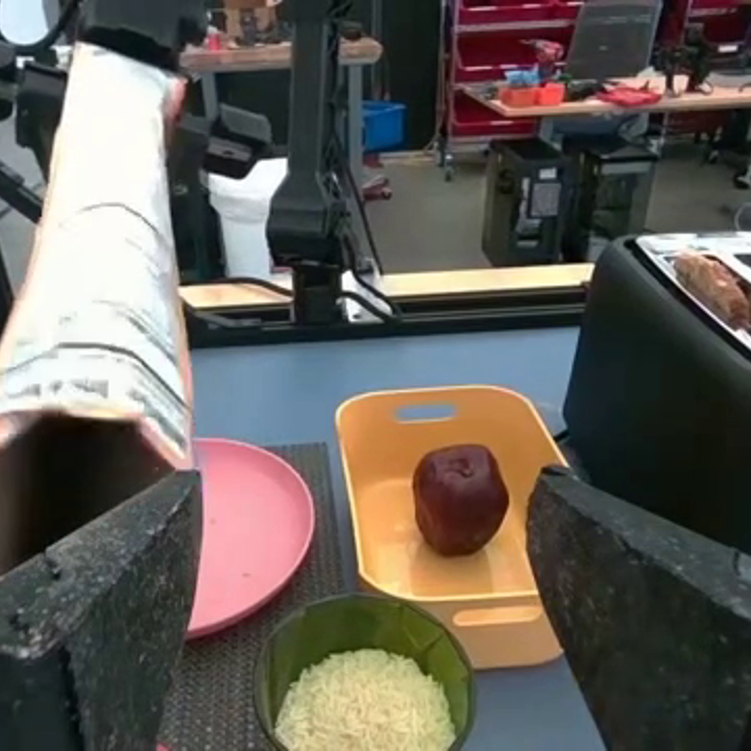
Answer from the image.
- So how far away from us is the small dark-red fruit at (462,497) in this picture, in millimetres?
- approximately 424mm
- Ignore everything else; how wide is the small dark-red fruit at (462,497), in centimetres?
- approximately 6.0cm
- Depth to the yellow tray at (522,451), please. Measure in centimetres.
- approximately 49.1cm
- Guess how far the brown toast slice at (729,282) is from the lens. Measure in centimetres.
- approximately 39.3cm
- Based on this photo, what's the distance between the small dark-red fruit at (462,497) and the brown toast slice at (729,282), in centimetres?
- approximately 20.2cm
